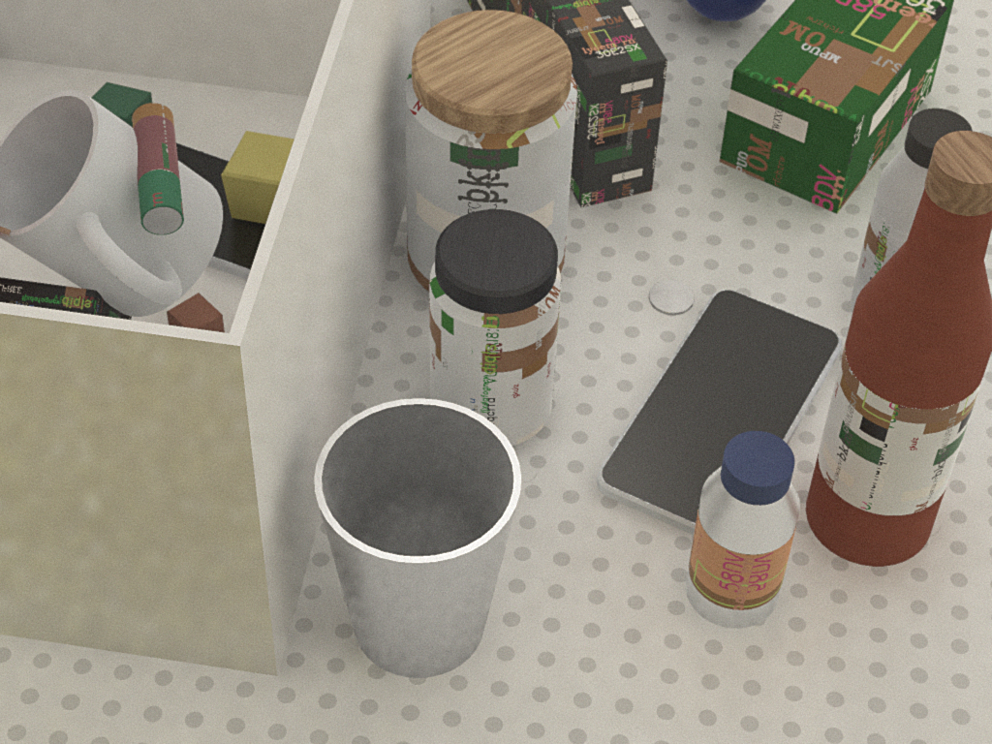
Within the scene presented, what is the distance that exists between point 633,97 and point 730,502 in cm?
26.8

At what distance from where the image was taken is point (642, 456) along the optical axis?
36.34 inches

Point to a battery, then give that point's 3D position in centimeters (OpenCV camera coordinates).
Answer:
(158, 170), at (-14.6, -8.7, 82.9)

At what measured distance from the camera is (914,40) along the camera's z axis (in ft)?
3.41

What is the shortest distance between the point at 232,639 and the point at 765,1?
1.813 feet

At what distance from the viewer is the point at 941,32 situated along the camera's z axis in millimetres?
1071

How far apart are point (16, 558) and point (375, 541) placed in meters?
0.16

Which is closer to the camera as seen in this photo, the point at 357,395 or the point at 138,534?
the point at 138,534

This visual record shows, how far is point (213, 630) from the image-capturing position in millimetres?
827

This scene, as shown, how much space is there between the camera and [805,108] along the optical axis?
3.311 feet

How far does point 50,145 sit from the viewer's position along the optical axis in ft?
2.88

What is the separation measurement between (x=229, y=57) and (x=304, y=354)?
0.33 m

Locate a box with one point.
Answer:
(831, 92)

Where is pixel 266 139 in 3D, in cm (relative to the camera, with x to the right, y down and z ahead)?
(-12.0, -12.1, 100.4)

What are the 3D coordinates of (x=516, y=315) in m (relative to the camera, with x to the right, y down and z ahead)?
(0.009, -0.025, 0.862)

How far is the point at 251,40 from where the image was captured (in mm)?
1069

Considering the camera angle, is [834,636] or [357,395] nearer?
[834,636]

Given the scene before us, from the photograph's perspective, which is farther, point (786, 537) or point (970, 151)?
point (786, 537)

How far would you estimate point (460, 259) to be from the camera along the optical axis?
0.86m
